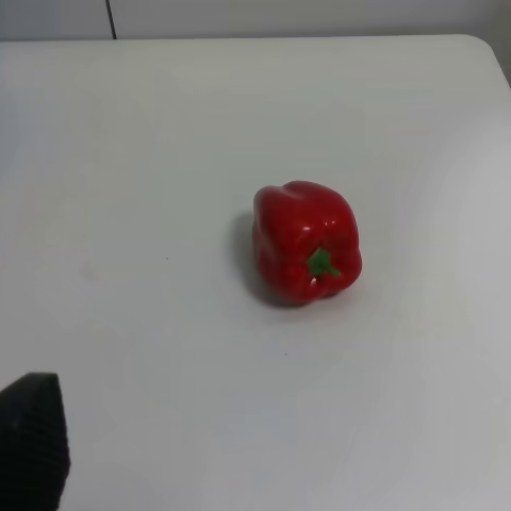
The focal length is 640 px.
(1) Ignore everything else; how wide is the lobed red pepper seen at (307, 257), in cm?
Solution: 7.3 centimetres
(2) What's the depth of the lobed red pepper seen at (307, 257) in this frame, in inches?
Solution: 16.6 inches from the camera.
